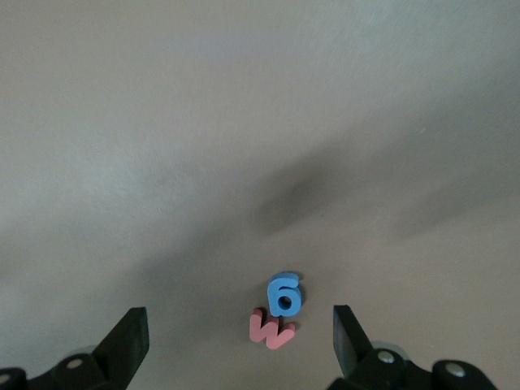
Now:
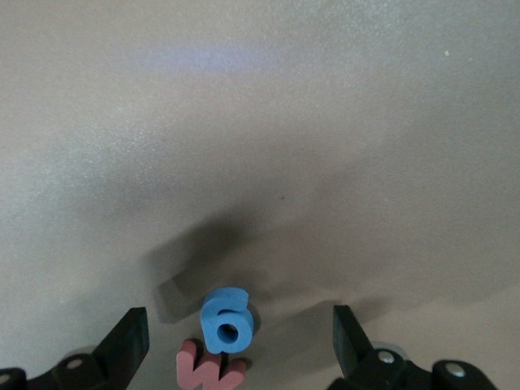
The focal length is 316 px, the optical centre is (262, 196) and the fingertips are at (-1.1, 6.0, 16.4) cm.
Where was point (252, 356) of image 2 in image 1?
[300, 320]
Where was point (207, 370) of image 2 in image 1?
[270, 328]
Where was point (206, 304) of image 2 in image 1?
[271, 282]
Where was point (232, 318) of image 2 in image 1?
[288, 292]
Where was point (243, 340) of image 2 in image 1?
[295, 308]
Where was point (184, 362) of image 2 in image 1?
[255, 322]
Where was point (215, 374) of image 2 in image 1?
[275, 331]
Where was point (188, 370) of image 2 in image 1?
[257, 328]
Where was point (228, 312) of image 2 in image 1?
[285, 288]
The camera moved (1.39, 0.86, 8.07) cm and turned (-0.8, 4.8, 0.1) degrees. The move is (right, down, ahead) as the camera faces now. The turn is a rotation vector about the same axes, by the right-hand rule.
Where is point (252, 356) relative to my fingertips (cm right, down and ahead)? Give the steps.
Match in image 1: (300, 320)
Lens distortion: small
With the camera's turn undone = (300, 320) rotated by (0.8, -4.8, -0.1) degrees = (273, 314)
Parallax in y = 314 - 356 = -42 px
Pixels from centre = 314 - 196 = 118 px
Depth = (focal length * move down - pixels from centre * move ahead) / parallax = (316 * 0.86 - 118 * 8.07) / (-42) = (271.76 - 952.26) / (-42) = -680.5 / (-42) = 16.2 cm
Right of the camera = (x - centre x) * depth / focal length = (252 - 262) * 16.2 / 316 = -0.5 cm
Down from the camera = (y - centre y) * depth / focal length = (356 - 196) * 16.2 / 316 = 8.2 cm
Offset = (right, down, depth) - fingertips = (-0.5, 8.2, 16.2) - (-1.1, 6.0, 16.4) = (0.6, 2.2, -0.2) cm
If I closed now, would that point be between the fingertips? no
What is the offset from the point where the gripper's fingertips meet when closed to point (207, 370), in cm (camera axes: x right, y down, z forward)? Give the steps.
Match in image 1: (270, 328)
Lens distortion: small
With the camera's turn undone = (270, 328) rotated by (0.8, -4.8, -0.1) degrees = (244, 323)
Parallax in y = 323 - 370 = -47 px
Pixels from centre = 323 - 196 = 127 px
Depth = (focal length * move down - pixels from centre * move ahead) / parallax = (316 * 0.86 - 127 * 8.07) / (-47) = (271.76 - 1024.89) / (-47) = -753.13 / (-47) = 16.0 cm
Right of the camera = (x - centre x) * depth / focal length = (207 - 262) * 16.0 / 316 = -2.8 cm
Down from the camera = (y - centre y) * depth / focal length = (370 - 196) * 16.0 / 316 = 8.8 cm
Offset = (right, down, depth) - fingertips = (-2.8, 8.8, 16.0) - (-1.1, 6.0, 16.4) = (-1.7, 2.8, -0.4) cm
If I closed now, would that point be between the fingertips? no
